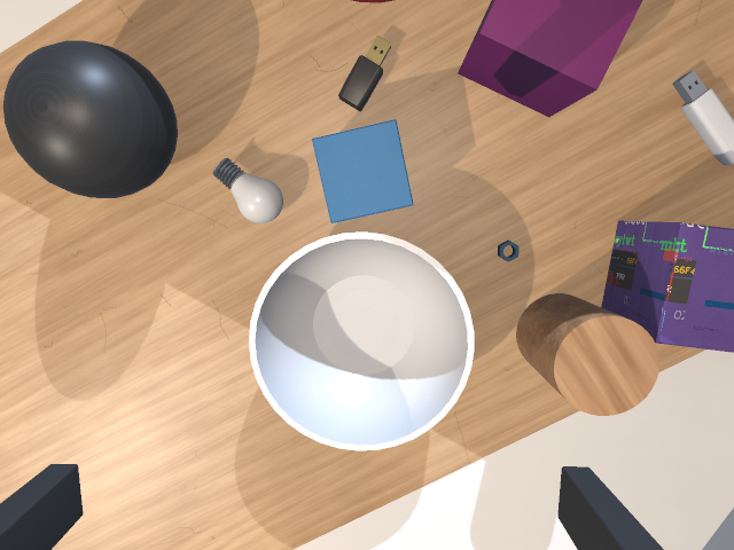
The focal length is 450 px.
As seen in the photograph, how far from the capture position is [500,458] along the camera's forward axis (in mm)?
256

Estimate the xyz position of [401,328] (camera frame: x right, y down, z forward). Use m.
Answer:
(0.019, 0.029, 0.243)

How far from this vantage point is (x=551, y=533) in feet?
0.858

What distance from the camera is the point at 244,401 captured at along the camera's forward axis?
0.256 meters

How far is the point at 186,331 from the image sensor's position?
0.251 metres

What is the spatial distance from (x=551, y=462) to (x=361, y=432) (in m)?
0.115

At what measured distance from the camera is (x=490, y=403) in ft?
0.825

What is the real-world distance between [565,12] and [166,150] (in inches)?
6.95

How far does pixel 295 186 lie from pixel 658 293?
0.178 meters

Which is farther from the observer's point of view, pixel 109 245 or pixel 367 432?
pixel 109 245

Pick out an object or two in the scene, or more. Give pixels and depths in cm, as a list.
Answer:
- block (547, 49): 17.8 cm
- bulb (250, 193): 21.8 cm
- ball (90, 119): 17.5 cm
- cube (362, 171): 19.9 cm
- bowl (361, 340): 24.5 cm
- plug (365, 75): 22.0 cm

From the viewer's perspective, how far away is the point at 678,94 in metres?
0.227

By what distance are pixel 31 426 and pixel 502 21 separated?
1.053ft

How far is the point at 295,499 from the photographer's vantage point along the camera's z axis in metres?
0.263

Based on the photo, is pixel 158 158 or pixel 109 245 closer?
pixel 158 158

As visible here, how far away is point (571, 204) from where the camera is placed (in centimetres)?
23.6

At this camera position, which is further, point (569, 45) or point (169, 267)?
point (169, 267)

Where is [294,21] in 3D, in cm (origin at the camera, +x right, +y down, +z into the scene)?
(-3.7, -12.8, 22.8)
